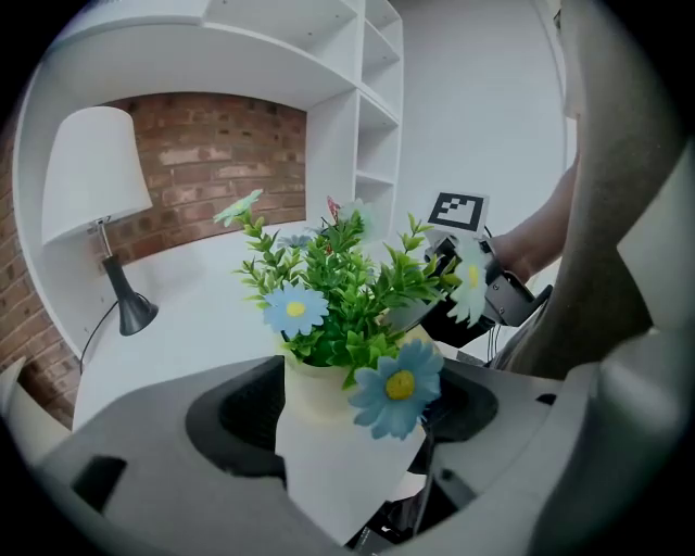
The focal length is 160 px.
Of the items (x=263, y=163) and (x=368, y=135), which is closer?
(x=263, y=163)

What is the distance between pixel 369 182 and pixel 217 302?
2.247 ft

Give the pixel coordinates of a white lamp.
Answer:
[96,163]

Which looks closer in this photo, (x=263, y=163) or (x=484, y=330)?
(x=484, y=330)

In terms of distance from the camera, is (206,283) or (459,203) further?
(206,283)

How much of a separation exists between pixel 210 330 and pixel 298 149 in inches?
27.37

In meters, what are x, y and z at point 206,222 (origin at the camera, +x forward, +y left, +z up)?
(0.415, 0.450, 0.177)

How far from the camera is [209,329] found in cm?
21.2

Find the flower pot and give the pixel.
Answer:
(316, 390)

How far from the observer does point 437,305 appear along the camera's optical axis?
0.490 ft

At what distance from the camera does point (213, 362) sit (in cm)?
16.7

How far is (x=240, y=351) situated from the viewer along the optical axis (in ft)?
0.63

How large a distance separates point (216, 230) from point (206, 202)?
0.319 ft

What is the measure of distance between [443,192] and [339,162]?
396 millimetres

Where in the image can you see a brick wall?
(206, 151)

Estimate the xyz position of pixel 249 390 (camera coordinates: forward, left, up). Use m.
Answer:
(0.054, 0.041, -0.047)

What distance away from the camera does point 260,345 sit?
0.21m

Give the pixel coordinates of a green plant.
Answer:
(341, 292)

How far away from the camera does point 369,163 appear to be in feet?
2.10

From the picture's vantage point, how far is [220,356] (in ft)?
0.58

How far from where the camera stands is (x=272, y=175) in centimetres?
52.5
